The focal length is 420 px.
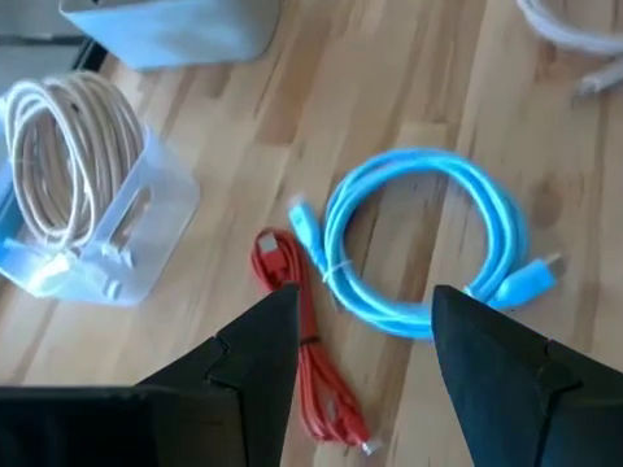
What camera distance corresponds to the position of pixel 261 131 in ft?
1.23

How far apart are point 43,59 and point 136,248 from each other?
2456 millimetres

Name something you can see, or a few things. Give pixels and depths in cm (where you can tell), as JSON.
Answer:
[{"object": "red cable", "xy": [306, 380]}, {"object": "blue coil", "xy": [430, 247], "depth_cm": 28.5}]

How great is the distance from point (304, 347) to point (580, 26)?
0.31 m

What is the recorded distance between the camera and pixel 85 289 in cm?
31.2

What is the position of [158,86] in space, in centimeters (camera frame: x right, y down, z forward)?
(-15.9, -15.4, 44.5)

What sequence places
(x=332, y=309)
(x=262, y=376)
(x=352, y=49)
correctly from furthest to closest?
(x=352, y=49)
(x=332, y=309)
(x=262, y=376)

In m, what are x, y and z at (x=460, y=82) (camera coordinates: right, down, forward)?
(0.116, -0.118, 0.323)

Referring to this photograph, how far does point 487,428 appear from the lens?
0.245ft

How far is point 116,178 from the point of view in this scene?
1.011 feet

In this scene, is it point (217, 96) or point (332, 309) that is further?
point (217, 96)

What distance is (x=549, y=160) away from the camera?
0.911 feet

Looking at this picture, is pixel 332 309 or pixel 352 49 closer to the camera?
pixel 332 309

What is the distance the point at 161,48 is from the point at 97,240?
227 mm

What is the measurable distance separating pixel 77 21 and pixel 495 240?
421mm

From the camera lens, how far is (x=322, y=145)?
1.136ft

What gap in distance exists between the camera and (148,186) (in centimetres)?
31.5

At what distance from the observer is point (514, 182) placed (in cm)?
28.1
